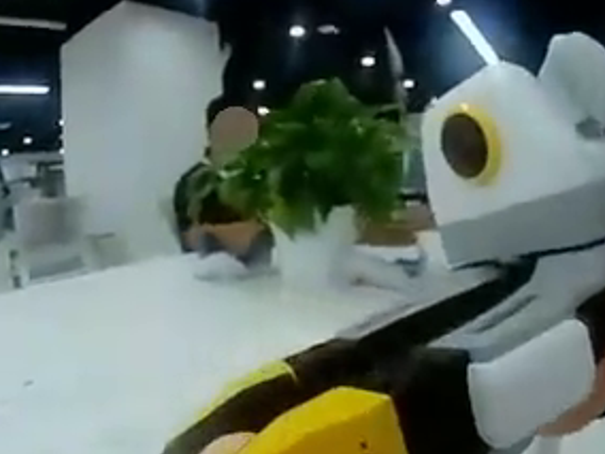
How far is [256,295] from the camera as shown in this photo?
0.695m

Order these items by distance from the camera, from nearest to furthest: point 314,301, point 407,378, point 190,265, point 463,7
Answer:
point 407,378, point 314,301, point 190,265, point 463,7

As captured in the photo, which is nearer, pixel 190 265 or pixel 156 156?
pixel 190 265

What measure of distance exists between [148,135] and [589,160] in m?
3.426

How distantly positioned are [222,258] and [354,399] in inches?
31.19

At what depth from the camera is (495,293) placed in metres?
0.142

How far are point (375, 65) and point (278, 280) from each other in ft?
14.502

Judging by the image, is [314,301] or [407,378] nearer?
[407,378]

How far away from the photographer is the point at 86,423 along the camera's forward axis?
28.1 centimetres

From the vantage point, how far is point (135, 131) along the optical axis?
10.382 feet

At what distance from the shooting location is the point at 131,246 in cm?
314.9

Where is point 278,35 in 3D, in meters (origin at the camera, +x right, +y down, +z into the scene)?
(-0.201, -1.946, 4.288)

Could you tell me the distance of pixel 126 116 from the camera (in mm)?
3193

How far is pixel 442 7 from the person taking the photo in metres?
3.819

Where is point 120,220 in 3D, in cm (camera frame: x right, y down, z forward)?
(-138.2, -7.4, 326.4)

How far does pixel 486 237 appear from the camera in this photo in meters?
0.146

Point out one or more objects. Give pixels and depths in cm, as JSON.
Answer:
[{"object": "potted plant", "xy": [314, 167], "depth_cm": 67.0}]

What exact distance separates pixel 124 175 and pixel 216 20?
1.785 meters
